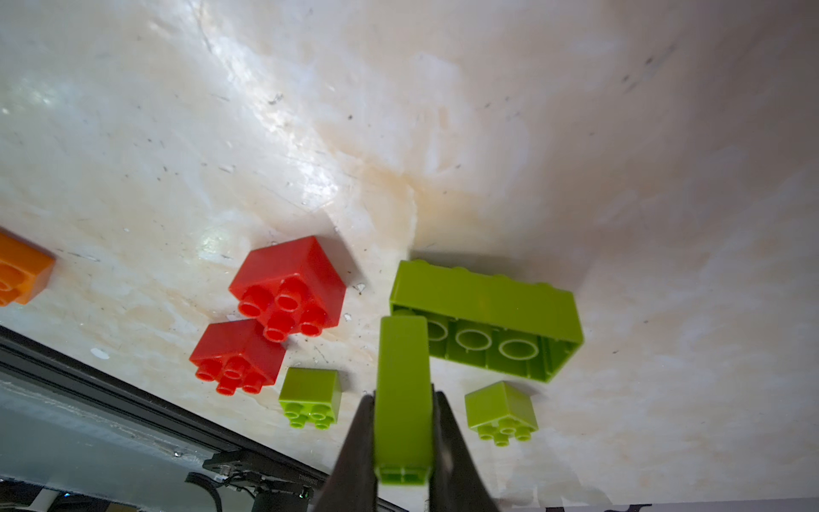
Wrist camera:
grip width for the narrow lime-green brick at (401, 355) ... 0.015 m
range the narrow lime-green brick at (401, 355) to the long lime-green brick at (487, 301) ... 0.037 m
